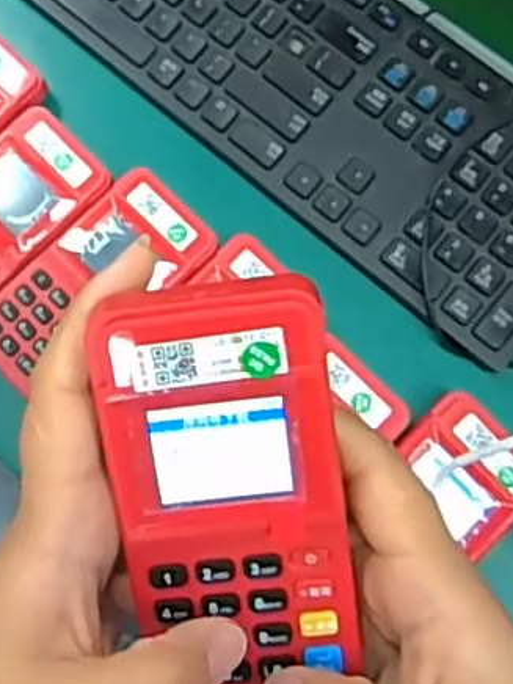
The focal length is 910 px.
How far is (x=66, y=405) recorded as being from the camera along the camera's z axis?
24.0 centimetres

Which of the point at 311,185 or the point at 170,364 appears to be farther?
the point at 311,185

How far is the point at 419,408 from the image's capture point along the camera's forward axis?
1.489ft

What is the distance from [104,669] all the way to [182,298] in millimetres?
92

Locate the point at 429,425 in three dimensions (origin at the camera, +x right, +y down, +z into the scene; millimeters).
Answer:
(80, 38, 431)

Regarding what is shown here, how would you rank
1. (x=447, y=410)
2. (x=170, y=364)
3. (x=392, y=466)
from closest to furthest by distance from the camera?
(x=170, y=364), (x=392, y=466), (x=447, y=410)

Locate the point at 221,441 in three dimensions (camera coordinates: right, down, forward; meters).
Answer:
(-0.009, 0.026, 0.243)

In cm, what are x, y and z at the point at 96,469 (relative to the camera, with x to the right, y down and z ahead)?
(-4.3, 3.4, 24.3)

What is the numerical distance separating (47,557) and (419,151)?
303 millimetres

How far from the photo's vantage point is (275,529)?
0.245 meters

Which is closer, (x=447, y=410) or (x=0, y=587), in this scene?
(x=0, y=587)

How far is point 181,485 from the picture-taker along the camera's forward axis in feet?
0.810

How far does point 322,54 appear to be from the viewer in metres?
0.467

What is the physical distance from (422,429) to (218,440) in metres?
0.208

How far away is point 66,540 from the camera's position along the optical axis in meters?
0.238

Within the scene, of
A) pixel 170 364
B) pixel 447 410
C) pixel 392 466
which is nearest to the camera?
pixel 170 364

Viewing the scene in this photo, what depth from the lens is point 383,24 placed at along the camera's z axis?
0.471 metres

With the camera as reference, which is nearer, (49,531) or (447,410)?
(49,531)

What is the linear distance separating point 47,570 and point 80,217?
0.242m

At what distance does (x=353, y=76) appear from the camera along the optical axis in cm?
46.6

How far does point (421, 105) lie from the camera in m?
0.463

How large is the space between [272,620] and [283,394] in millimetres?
68
